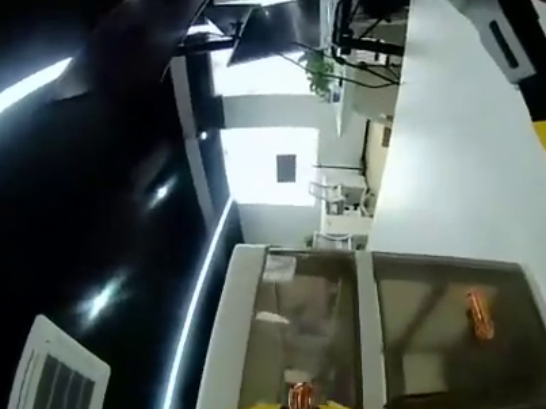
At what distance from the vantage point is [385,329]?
13.5 centimetres

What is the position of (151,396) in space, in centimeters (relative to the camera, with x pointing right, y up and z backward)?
(-163.8, -229.6, -278.0)

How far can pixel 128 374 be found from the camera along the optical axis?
8.240ft

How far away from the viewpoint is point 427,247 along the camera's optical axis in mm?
383

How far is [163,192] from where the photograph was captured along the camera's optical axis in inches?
148.99

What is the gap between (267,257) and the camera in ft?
0.60

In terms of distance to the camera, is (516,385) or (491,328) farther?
(491,328)

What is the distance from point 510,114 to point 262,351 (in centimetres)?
28.8

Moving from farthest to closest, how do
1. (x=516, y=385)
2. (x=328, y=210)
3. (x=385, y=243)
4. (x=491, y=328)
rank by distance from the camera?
1. (x=328, y=210)
2. (x=385, y=243)
3. (x=491, y=328)
4. (x=516, y=385)

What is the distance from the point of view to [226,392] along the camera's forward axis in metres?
0.11

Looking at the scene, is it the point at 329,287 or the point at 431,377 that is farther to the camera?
the point at 329,287

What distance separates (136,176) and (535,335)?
3619mm

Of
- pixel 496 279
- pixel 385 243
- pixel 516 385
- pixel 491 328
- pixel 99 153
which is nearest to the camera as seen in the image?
pixel 516 385

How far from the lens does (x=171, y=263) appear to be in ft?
12.71

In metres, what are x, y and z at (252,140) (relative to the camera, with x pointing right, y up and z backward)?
(-0.354, 1.109, -4.814)

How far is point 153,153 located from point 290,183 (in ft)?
7.95

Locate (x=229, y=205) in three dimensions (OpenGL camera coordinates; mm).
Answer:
(-812, 1, -5349)

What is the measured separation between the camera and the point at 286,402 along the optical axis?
0.11 metres

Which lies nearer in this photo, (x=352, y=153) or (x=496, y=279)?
(x=496, y=279)

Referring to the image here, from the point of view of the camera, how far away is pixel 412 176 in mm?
474

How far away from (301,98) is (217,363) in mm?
4536

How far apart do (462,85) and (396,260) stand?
271 mm

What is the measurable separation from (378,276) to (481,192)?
0.19m
